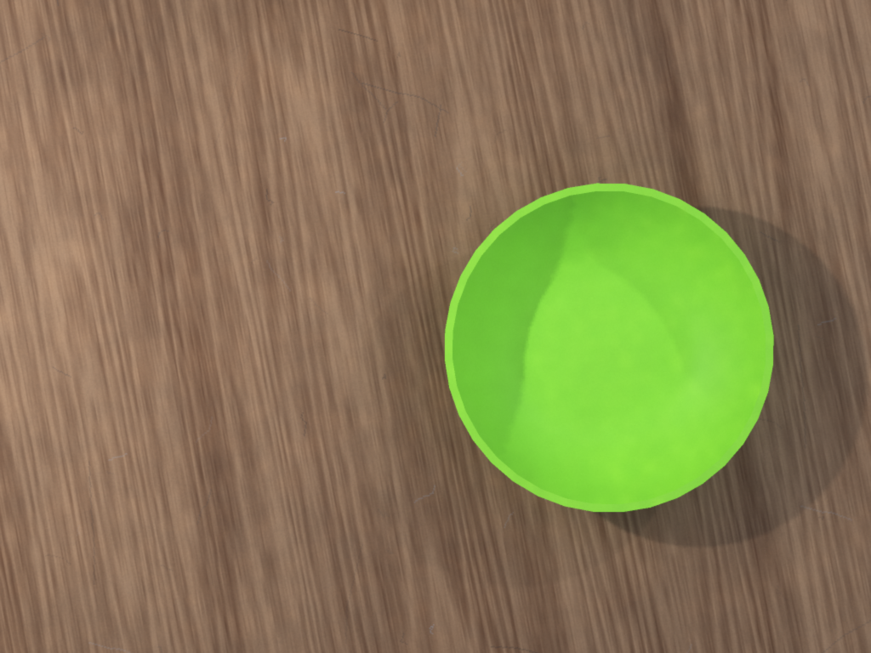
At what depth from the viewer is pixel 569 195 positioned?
653 millimetres

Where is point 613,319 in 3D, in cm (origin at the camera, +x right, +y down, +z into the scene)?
(7.2, -0.3, 67.8)

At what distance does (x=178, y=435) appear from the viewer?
2.230 ft

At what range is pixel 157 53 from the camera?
68.5cm

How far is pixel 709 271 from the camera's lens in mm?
666

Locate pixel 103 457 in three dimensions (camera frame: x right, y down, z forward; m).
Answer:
(-0.134, 0.053, 0.679)

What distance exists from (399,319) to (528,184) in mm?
76

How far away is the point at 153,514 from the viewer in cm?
67.9

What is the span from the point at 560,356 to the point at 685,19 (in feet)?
0.480

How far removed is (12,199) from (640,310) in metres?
0.258

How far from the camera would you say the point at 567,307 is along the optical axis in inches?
26.68

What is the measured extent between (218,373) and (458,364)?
100 millimetres

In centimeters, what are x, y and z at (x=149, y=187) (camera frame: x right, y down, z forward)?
(-11.6, -5.6, 68.3)

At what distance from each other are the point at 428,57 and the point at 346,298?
103mm

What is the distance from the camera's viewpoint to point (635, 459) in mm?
668

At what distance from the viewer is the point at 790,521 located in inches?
26.72

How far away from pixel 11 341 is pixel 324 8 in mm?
185

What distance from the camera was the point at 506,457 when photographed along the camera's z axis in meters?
0.654
